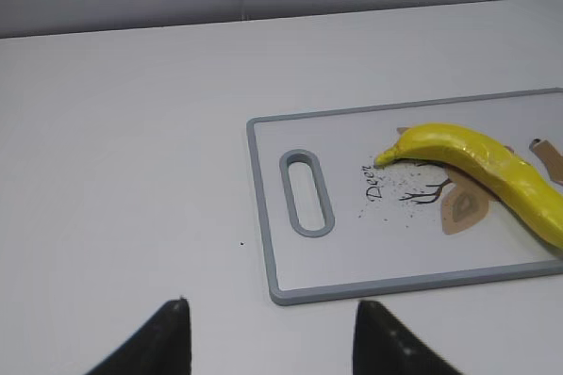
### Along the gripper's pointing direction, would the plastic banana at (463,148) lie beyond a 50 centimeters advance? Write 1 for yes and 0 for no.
0

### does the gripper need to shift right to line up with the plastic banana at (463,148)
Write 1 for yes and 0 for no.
1

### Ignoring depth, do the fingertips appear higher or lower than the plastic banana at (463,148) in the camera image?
lower

